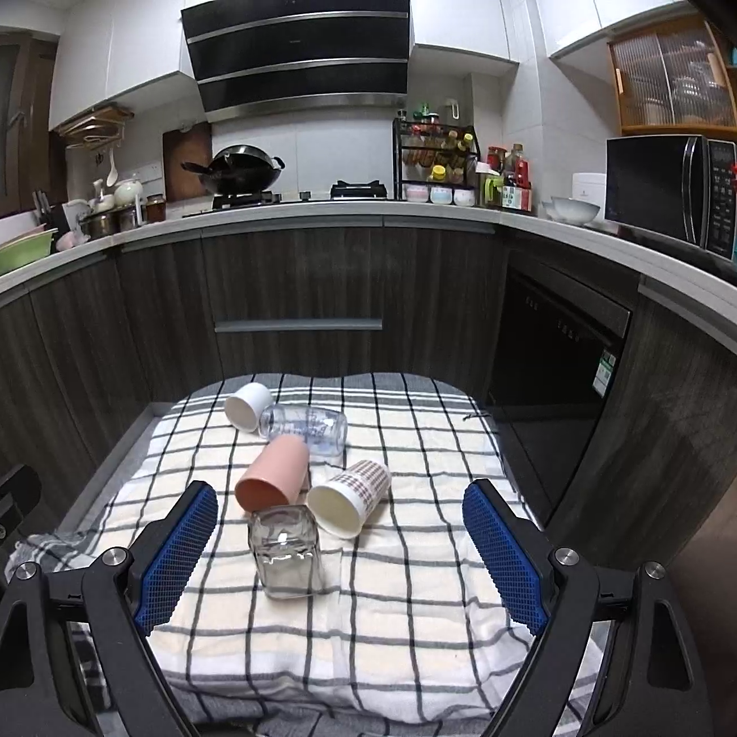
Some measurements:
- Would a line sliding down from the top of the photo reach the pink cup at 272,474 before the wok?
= no
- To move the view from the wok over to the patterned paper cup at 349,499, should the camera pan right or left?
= right
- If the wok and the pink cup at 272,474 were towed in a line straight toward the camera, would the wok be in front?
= no
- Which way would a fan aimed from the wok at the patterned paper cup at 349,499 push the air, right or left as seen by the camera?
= right
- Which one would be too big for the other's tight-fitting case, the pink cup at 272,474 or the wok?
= the wok
